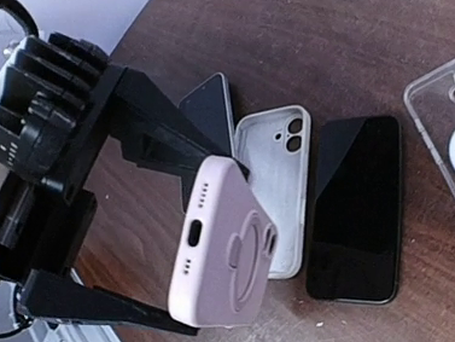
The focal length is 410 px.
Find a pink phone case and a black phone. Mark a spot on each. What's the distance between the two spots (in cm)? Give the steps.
Pink phone case: at (228, 242), depth ≈ 17.7 cm
Black phone: at (355, 212), depth ≈ 30.3 cm
Gap across the image ≈ 8.6 cm
Depth gap = 30.3 − 17.7 = 12.6 cm
Total distance = √(gap across the image² + depth gap²) = √(8.6² + 12.6²) = 15.3 cm
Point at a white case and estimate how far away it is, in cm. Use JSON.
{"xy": [274, 169], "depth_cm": 35.9}
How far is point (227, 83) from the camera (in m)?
0.414
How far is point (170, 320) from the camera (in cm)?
16.9
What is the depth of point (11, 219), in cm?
15.3
